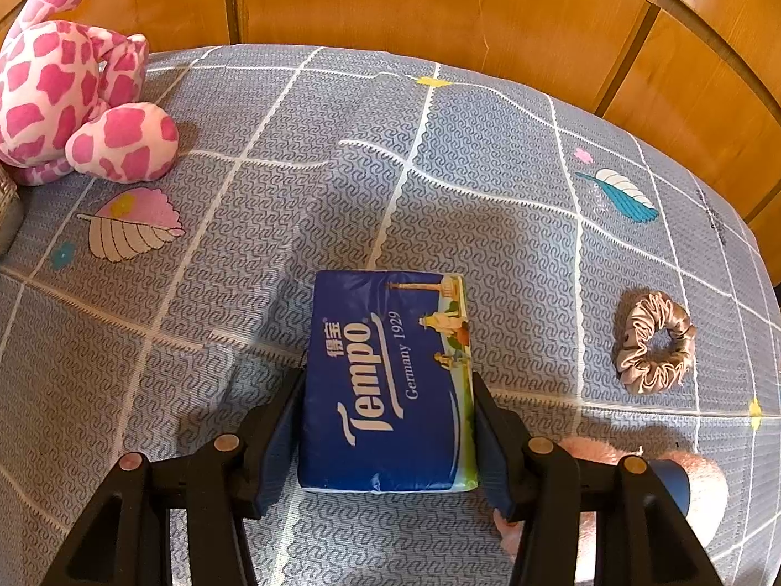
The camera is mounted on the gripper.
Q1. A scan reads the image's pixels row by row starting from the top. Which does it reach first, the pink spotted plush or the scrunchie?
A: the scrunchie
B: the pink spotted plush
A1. B

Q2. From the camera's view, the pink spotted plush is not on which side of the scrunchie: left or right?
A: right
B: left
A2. A

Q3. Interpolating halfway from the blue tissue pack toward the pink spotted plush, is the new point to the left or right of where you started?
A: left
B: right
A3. A

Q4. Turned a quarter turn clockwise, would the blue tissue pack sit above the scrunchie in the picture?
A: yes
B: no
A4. A

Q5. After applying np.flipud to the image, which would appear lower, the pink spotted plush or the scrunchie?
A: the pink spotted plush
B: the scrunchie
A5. A

